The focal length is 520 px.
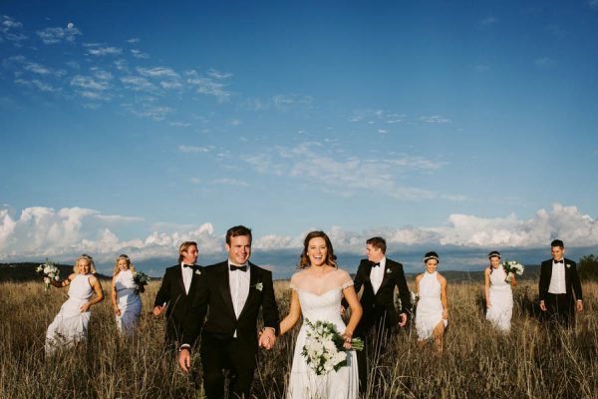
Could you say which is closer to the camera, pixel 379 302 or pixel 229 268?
pixel 229 268

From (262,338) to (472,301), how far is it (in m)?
11.6

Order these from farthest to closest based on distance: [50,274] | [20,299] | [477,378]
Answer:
[20,299] > [50,274] > [477,378]

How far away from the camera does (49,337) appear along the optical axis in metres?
8.75

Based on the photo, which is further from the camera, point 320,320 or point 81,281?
point 81,281

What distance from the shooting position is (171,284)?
8.98 metres

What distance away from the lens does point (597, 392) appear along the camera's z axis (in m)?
5.52

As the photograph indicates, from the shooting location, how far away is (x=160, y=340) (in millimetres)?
8664

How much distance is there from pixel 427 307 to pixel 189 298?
4.41m

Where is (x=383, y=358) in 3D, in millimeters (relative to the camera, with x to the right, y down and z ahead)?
(1289, 2434, 7961)

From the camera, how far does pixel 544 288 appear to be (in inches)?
462

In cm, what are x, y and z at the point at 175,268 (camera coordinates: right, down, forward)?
(-213, 120, 901)

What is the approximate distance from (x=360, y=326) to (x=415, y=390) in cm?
239

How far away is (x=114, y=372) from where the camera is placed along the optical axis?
615cm

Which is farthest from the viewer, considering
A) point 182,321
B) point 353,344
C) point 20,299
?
point 20,299

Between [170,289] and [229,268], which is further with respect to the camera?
[170,289]

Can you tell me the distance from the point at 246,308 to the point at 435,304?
5.41m

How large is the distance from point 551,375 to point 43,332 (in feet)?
31.4

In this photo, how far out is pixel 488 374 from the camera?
594cm

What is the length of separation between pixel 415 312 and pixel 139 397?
21.0 ft

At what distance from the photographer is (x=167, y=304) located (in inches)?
357

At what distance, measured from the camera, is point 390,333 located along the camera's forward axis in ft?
29.7

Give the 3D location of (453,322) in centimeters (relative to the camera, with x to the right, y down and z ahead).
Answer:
(353, 281, 1186)
